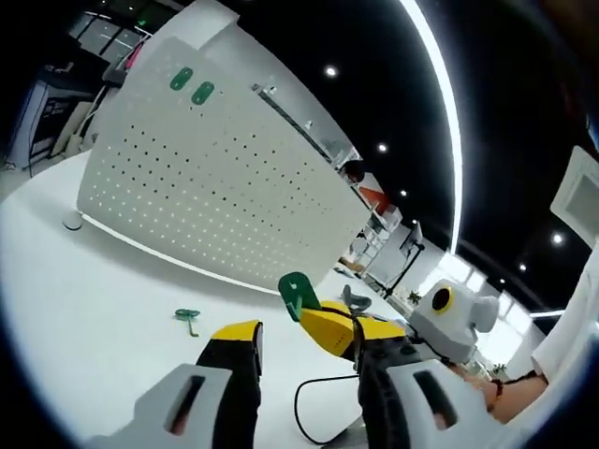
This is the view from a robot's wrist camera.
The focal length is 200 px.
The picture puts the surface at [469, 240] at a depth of 3.66 meters.
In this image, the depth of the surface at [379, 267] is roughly 5.02 meters.
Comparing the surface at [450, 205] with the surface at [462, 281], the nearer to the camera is the surface at [450, 205].
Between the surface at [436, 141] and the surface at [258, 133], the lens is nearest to the surface at [258, 133].
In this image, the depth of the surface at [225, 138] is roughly 0.30 meters.
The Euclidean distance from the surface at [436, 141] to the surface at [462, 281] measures 4.17 meters.
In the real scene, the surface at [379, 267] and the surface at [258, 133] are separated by 5.29 meters, point to point.
